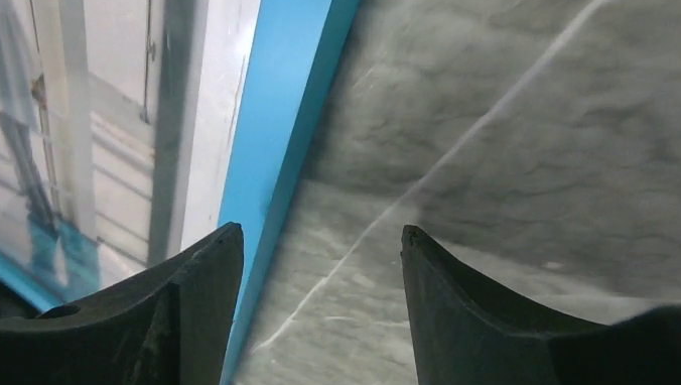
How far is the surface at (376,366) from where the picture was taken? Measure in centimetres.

It's about 21.1 cm away.

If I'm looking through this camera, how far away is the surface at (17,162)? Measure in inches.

The depth is 9.8 in.

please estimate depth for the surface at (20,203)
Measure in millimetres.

Close to 279 mm.

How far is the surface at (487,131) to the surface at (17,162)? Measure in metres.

Roughly 0.261 m in a straight line.

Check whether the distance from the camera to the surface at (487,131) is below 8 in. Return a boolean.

true

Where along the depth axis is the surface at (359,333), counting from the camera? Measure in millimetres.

Depth: 204 mm.

